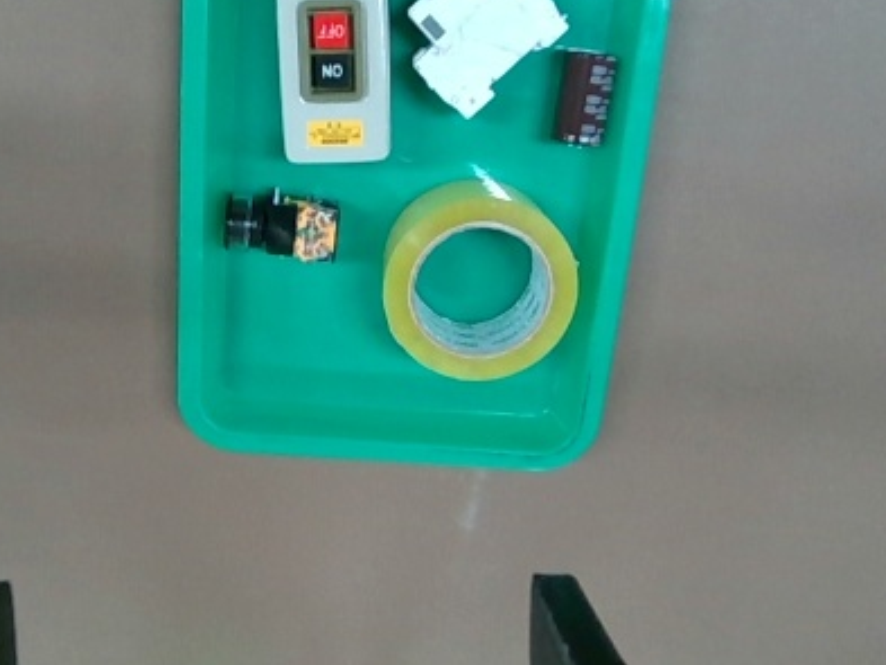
Q: I need the tape at the green tray near 258,368. Do I move it left or right in the picture?
A: left
Q: If the gripper were moved 21 cm forward, would its fingertips stop short of the green tray near 258,368? Write 1 for yes and 0 for no.
A: 1
Q: Will moving the gripper forward by 67 cm undershoot the tape at the fingertips? Write 1 for yes and 0 for no.
A: 0
